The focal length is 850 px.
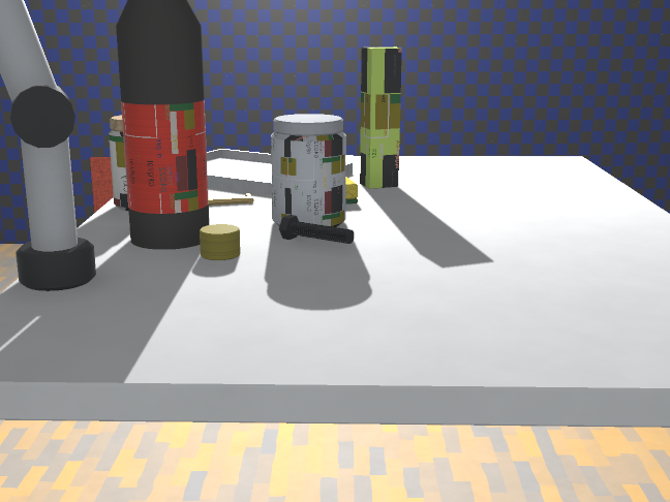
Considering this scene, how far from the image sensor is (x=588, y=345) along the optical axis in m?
0.661

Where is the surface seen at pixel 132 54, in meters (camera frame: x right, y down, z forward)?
(-0.205, -0.200, 0.857)

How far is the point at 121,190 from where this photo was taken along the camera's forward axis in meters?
1.065

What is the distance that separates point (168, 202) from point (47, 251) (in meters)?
0.156

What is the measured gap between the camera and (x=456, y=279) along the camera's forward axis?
0.816 metres

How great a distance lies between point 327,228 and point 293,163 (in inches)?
3.57

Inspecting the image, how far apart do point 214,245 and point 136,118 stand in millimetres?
155

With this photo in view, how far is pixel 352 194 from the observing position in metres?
1.114

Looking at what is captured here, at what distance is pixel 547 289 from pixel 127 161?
45.4 centimetres

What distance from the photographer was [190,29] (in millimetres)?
865

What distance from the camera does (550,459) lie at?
214.9 centimetres

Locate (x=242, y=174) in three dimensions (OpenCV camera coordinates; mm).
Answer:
(-142, -118, 1293)

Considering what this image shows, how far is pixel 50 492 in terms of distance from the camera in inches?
78.32

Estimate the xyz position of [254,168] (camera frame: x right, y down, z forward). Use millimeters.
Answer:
(-126, -130, 1333)

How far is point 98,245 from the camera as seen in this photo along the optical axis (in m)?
0.926

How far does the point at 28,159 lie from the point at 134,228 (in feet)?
0.590

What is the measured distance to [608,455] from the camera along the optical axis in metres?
2.170

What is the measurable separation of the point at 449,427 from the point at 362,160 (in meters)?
1.275
